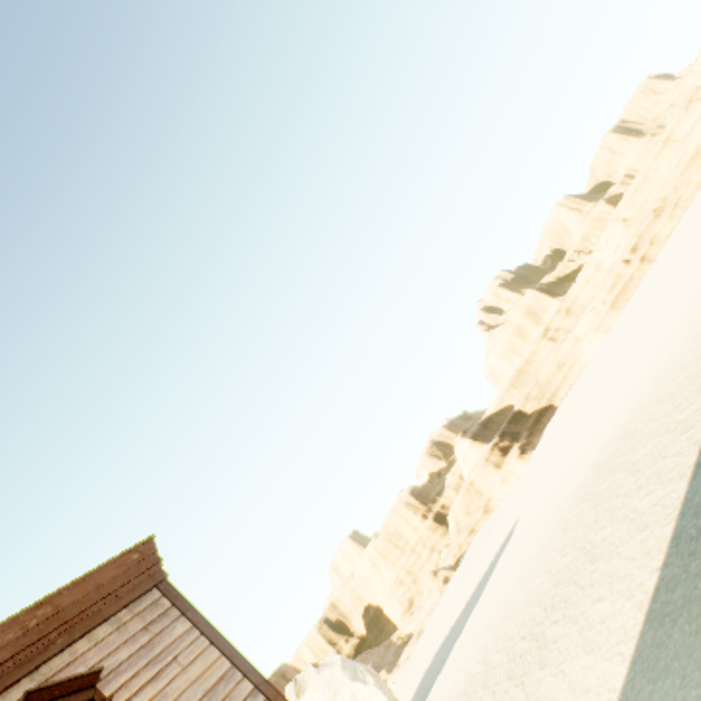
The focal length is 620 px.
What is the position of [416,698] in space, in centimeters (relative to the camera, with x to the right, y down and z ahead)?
(418, 2325, 4603)

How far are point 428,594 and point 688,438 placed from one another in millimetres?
63882

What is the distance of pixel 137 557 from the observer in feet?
25.1

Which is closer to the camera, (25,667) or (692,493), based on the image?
(25,667)

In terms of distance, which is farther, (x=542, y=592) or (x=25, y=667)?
(x=542, y=592)

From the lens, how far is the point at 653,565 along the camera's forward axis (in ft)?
52.2

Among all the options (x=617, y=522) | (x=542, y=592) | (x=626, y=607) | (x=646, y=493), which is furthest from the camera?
(x=542, y=592)

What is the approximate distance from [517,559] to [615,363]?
75.5ft

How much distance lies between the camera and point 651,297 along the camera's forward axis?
59517mm

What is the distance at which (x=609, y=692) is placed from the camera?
13966mm

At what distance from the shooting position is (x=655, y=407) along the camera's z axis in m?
26.9

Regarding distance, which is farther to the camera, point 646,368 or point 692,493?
point 646,368

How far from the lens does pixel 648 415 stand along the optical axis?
1084 inches

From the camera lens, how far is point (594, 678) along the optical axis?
15.3 m

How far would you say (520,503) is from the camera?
60.3 meters

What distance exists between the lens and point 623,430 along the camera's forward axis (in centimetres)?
3117

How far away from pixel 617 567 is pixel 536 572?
12.5 metres

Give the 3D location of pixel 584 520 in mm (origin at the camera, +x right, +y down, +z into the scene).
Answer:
(9317, 6623, 27021)

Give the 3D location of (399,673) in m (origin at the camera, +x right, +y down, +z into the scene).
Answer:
(4.61, 33.00, 69.98)

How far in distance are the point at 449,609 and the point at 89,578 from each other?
204ft

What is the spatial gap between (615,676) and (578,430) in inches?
1506

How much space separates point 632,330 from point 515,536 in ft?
74.4

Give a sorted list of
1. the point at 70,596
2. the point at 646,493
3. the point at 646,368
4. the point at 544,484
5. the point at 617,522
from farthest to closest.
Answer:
the point at 544,484 → the point at 646,368 → the point at 617,522 → the point at 646,493 → the point at 70,596
